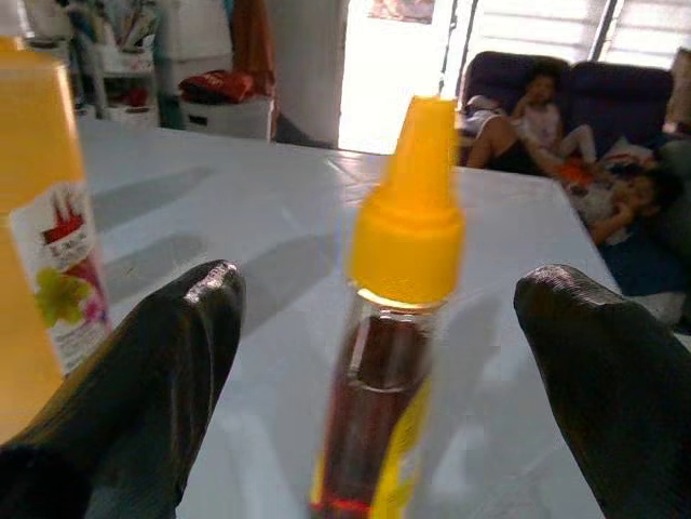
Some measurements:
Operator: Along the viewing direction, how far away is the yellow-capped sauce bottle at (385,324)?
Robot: 11.6 cm.
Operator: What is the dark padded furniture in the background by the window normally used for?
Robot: It is used for sitting or lounging on.
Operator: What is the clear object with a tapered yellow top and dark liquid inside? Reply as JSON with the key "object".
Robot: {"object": "bottle"}
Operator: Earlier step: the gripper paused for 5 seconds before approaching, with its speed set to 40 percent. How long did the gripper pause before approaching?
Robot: The gripper paused for 5 seconds.
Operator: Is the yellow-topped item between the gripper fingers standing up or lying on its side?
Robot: Standing upright
